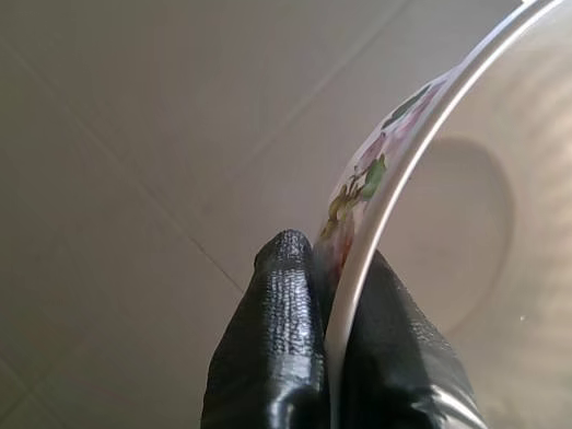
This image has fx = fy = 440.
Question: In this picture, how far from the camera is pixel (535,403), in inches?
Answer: 5.8 inches

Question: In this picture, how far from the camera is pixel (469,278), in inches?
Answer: 6.3 inches

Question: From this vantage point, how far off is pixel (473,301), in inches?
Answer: 6.4 inches

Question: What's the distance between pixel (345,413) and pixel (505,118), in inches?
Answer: 4.4 inches

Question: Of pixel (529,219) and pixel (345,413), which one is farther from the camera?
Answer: pixel (529,219)

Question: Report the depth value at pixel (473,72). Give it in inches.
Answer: 2.6 inches

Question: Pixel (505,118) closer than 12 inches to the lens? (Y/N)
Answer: Y

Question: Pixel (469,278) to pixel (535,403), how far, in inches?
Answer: 1.8 inches

